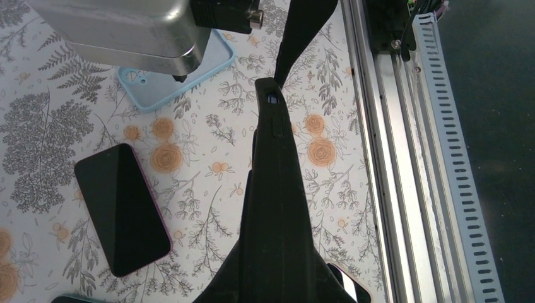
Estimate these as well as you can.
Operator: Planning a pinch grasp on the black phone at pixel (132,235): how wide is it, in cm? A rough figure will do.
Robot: Around 7 centimeters.
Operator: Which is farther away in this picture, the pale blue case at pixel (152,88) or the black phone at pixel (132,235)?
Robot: The pale blue case.
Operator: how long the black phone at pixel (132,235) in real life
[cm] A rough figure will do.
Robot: Around 14 centimeters.
